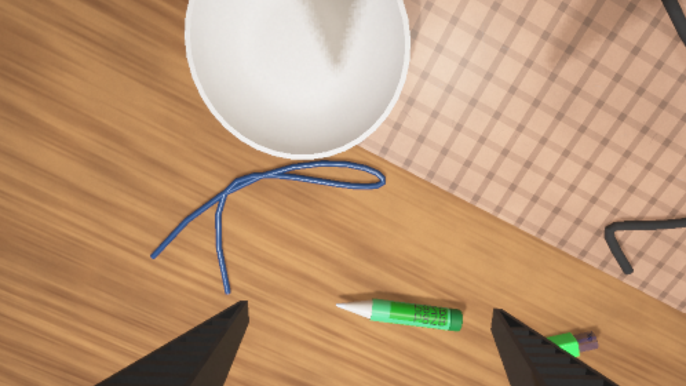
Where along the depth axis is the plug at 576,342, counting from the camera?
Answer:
Approximately 30.8 cm.
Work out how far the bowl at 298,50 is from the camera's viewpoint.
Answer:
26.7 cm.
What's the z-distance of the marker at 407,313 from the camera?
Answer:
Its depth is about 30.7 cm.
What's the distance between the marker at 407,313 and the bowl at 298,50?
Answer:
Just about 19.7 cm.
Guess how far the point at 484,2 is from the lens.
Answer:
25.6 cm.
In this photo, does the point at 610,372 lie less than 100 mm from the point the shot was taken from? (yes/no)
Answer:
No.
